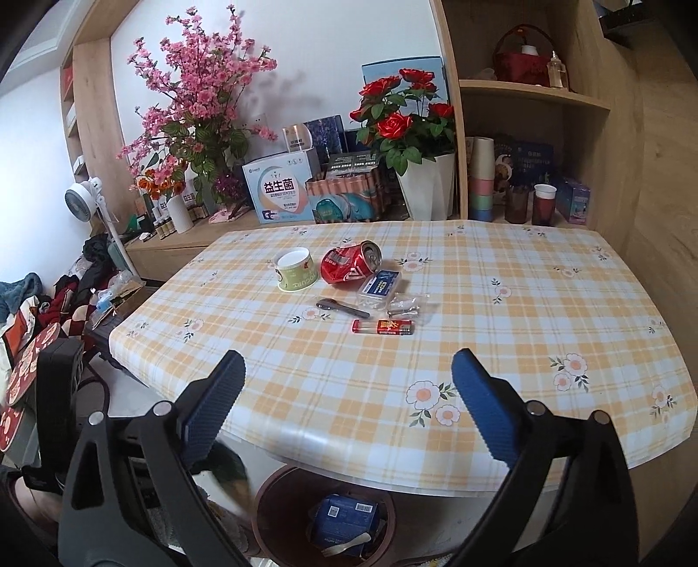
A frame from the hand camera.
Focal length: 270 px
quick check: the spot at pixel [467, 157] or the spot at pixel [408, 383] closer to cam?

the spot at pixel [408, 383]

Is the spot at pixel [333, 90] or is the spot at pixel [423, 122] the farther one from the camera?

the spot at pixel [333, 90]

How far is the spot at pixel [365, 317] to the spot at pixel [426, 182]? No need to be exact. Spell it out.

forty-two centimetres

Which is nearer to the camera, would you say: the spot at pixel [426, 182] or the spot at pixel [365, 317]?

the spot at pixel [365, 317]

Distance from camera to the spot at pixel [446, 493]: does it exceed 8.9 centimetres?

yes

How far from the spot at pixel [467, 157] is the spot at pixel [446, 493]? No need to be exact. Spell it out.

sixty-eight centimetres

